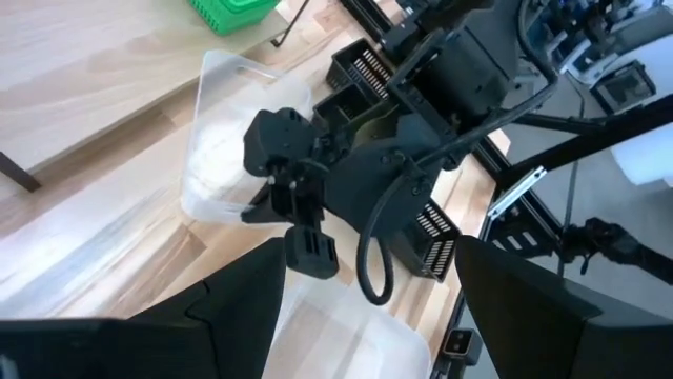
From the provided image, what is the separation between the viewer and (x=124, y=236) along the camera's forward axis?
13.92 inches

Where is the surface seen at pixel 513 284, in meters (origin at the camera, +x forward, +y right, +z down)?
(0.076, 0.039, 0.020)

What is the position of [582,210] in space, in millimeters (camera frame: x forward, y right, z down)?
(3285, 2361, 163)

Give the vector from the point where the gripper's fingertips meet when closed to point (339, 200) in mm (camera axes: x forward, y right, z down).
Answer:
(115, -10, -14)

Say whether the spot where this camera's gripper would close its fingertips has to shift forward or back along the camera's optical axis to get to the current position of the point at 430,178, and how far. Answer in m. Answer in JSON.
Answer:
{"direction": "forward", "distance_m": 0.106}

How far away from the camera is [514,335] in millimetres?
76

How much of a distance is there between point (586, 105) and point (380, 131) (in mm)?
5801

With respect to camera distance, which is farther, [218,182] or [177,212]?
[218,182]

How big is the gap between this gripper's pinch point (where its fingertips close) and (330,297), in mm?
375

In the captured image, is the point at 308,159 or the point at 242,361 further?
the point at 308,159

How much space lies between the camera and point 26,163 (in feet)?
0.962

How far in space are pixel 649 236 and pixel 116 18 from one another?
5.388 metres

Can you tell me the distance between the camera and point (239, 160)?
45.6 centimetres

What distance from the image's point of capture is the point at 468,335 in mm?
517

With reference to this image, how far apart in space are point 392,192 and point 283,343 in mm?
280

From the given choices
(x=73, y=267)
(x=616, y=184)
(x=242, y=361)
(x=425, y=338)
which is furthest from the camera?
(x=616, y=184)

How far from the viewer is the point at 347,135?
0.287 m

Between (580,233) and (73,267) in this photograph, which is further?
(580,233)

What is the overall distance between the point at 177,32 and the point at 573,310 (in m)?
0.489

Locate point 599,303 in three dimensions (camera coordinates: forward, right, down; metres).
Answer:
(0.063, 0.048, 0.020)

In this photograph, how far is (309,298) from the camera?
0.445 metres

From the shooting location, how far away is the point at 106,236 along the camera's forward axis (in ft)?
1.131

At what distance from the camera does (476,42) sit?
24.3 centimetres

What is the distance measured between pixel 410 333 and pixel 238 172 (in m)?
0.349

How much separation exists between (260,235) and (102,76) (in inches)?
9.64

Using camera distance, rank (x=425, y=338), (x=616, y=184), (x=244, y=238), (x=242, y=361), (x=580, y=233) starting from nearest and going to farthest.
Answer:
(x=242, y=361) → (x=244, y=238) → (x=425, y=338) → (x=580, y=233) → (x=616, y=184)

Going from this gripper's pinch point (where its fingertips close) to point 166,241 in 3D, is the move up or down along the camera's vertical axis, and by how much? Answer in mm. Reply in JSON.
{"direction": "down", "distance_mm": 34}
